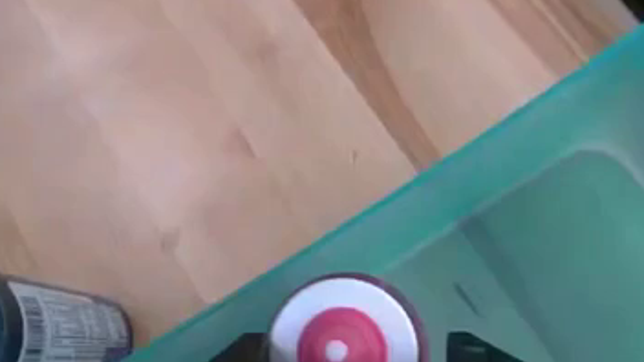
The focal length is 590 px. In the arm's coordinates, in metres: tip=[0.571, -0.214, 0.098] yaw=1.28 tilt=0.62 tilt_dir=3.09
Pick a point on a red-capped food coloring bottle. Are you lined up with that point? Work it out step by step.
Red-capped food coloring bottle: pixel (341, 357)
Where the gripper would land if lowered vertically: (361, 355)
Gap right in the image ≈ -0.002 m
Gap up in the image ≈ -0.001 m
Image right, in the arm's axes = (cos(yaw), sin(yaw)) = (cos(1.28), sin(1.28)) = (0.287, 0.958)
Image up, in the arm's axes = (-sin(yaw), cos(yaw)) = (-0.958, 0.287)
Move = gap right × image right + gap up × image up = -0.002 × (0.287, 0.958) + (-0.001) × (-0.958, 0.287) = (0.000, -0.002) m
Goal = tip + move = (0.571, -0.214) + (0.000, -0.002) = (0.571, -0.216) m
Distance to move = √(0.000² + (-0.002)²) = 0.002 m
Lined up (within 0.02 m)? 0.002 < 0.02, so yes
